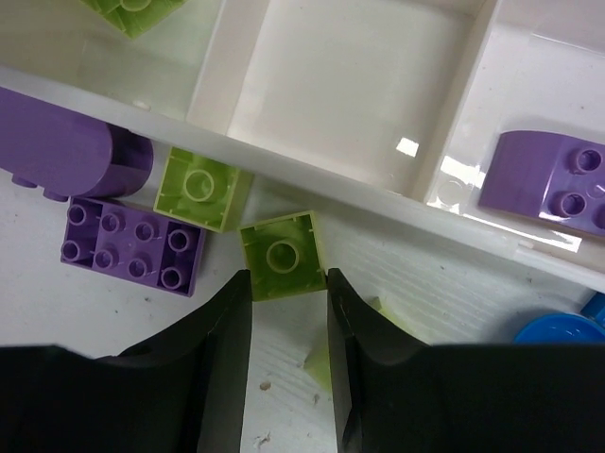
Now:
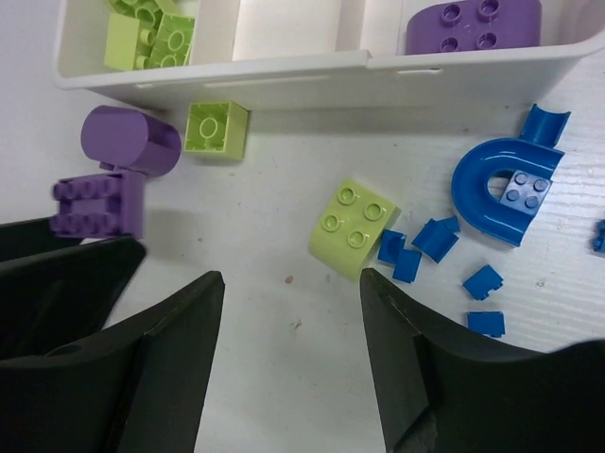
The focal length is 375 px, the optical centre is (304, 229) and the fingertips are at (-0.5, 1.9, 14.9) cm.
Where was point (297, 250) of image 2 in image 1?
[284, 355]
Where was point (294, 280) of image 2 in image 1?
[271, 388]
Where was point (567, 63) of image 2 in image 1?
out of view
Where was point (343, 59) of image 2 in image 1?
[478, 239]
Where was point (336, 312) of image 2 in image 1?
[316, 438]
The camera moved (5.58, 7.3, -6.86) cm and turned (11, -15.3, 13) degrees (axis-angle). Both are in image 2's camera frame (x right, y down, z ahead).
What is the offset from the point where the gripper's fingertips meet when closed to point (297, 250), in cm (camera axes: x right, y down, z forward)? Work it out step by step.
In image 1: (284, 355)
Lens distortion: small
Without the rotation = (284, 355) rotated by (-11, 15.3, -13) degrees = (430, 437)
Shift in y = 437 - 250 = 187 px
Pixels from centre = 437 - 229 = 208 px
Depth = (focal length * move down - pixels from centre * move ahead) / shift = (375 * 7.3 - 208 * (-6.86)) / 187 = (2737.5 - (-1426.88)) / 187 = 4164.38 / 187 = 22.3 cm
Right of the camera = (x - centre x) * depth / focal length = (297 - 304) * 22.3 / 375 = -0.4 cm
Down from the camera = (y - centre y) * depth / focal length = (250 - 229) * 22.3 / 375 = 1.2 cm
From the fingertips = (right, down, depth) - fingertips = (-0.4, 1.2, 22.3) - (-0.5, 1.9, 14.9) = (0.1, -0.7, 7.4) cm
If I closed now, would that point be between the fingertips? no
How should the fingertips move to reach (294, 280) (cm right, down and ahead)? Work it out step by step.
In image 1: (271, 388)
Lens distortion: small
Without the rotation = (271, 388) rotated by (-11, 15.3, -13) degrees = (425, 479)
Shift in y = 479 - 280 = 199 px
Pixels from centre = 479 - 229 = 250 px
Depth = (focal length * move down - pixels from centre * move ahead) / shift = (375 * 7.3 - 250 * (-6.86)) / 199 = (2737.5 - (-1715)) / 199 = 4452.5 / 199 = 22.4 cm
Right of the camera = (x - centre x) * depth / focal length = (294 - 304) * 22.4 / 375 = -0.6 cm
Down from the camera = (y - centre y) * depth / focal length = (280 - 229) * 22.4 / 375 = 3.0 cm
From the fingertips = (right, down, depth) - fingertips = (-0.6, 3.0, 22.4) - (-0.5, 1.9, 14.9) = (-0.1, 1.1, 7.5) cm
If I closed now, would that point be between the fingertips? no
